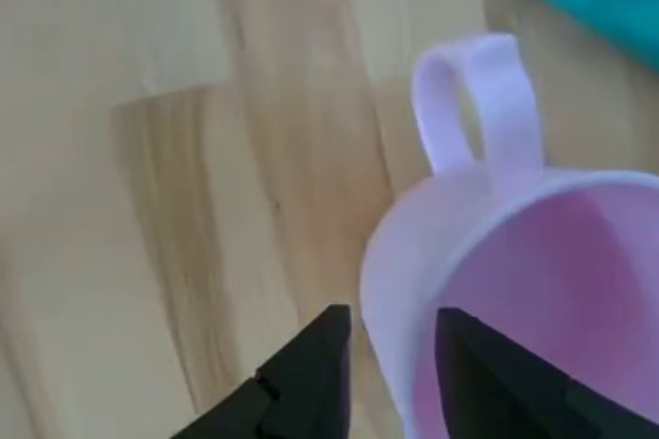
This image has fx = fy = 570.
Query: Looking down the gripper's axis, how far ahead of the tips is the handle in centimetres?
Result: 3.7
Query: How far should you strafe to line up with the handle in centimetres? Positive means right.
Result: 2.0
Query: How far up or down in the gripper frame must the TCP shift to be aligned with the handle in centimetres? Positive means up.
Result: 4.8
